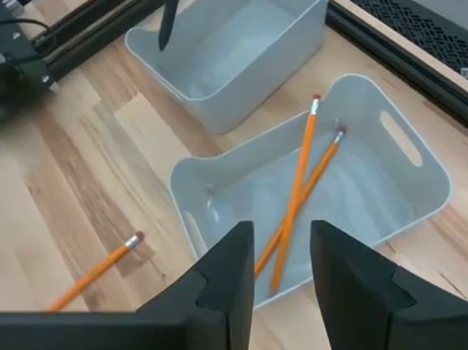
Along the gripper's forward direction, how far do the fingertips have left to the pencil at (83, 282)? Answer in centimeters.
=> approximately 21.2 centimeters
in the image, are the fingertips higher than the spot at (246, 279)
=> yes
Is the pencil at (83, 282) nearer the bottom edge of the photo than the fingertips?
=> yes
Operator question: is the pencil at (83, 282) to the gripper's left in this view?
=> yes
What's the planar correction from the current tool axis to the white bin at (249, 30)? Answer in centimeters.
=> left: 0.9 centimeters and up: 5.6 centimeters
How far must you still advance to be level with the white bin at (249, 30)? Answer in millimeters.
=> approximately 406 millimeters
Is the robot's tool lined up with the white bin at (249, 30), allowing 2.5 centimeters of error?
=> no
